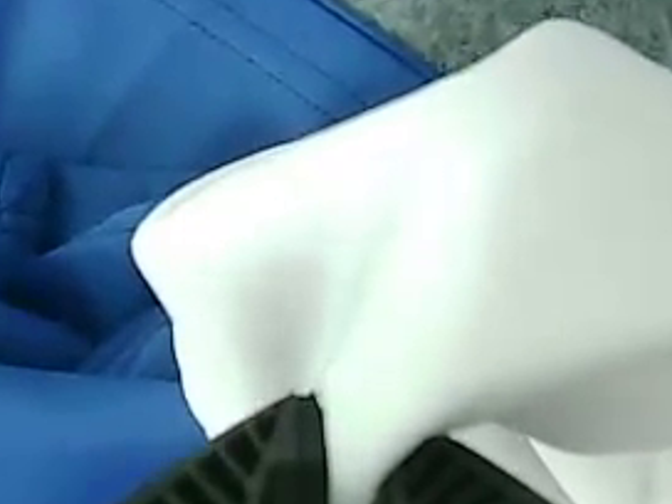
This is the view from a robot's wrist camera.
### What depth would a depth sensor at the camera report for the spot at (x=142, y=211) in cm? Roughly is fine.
20

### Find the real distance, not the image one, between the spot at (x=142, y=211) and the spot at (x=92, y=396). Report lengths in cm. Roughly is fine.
4

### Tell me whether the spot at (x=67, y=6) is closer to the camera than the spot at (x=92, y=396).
no

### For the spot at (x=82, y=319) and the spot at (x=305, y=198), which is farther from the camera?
spot at (x=82, y=319)

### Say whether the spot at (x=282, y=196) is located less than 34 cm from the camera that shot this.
yes

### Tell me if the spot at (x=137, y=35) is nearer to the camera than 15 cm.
no

